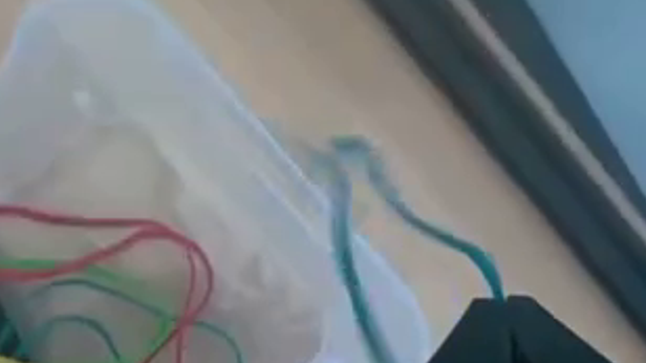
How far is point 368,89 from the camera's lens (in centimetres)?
27.3

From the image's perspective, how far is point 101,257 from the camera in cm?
24.7

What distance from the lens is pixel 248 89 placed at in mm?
266

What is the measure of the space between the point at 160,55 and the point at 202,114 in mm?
26

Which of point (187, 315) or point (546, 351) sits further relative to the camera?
point (187, 315)

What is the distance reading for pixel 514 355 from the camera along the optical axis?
0.266ft

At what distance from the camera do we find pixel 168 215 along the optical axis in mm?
253

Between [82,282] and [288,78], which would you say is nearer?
[82,282]

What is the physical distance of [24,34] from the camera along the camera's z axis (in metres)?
0.255

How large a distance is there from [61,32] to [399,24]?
12.4 centimetres

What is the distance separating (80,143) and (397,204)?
0.116 m

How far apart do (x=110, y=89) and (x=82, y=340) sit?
0.089m

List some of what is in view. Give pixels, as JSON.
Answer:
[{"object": "teal rubber band", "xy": [376, 278]}]

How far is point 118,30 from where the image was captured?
0.261 meters

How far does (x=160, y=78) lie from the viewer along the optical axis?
261 mm

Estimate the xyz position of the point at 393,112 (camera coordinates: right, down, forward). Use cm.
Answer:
(2.9, -2.7, 27.3)

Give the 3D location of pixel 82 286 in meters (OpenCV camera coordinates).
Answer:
(-0.081, 0.036, 0.244)
